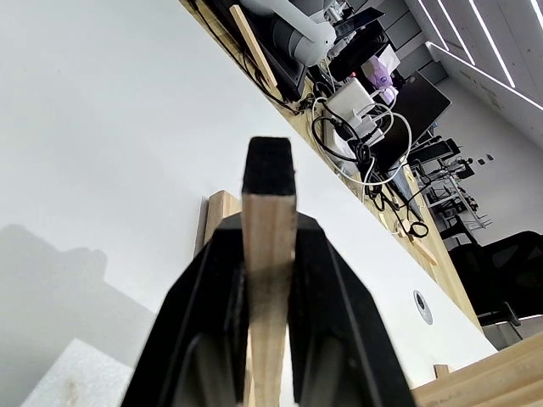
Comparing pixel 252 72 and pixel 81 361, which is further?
pixel 252 72

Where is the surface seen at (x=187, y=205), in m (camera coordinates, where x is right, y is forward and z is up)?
(-0.065, 0.203, 0.003)

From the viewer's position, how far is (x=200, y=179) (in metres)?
0.23

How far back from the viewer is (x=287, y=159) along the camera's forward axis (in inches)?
2.57

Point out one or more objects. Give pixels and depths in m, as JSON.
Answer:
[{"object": "crossbar", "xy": [270, 255], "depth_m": 0.063}]

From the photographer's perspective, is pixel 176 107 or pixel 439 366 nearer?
pixel 176 107

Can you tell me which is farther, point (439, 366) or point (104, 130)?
point (439, 366)

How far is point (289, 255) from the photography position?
0.207 feet

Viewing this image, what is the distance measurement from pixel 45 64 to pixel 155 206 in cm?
12.3

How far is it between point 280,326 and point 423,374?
389mm

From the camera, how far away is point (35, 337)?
111mm

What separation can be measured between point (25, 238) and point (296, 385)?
14.3cm

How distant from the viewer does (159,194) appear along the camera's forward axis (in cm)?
19.0

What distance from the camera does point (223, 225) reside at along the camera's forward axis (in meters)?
0.08

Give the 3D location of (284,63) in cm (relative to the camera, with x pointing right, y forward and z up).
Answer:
(2.9, 50.2, 28.5)

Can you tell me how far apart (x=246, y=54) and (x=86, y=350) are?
48.3cm

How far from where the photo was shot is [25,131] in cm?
14.8

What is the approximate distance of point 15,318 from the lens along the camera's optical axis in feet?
0.36
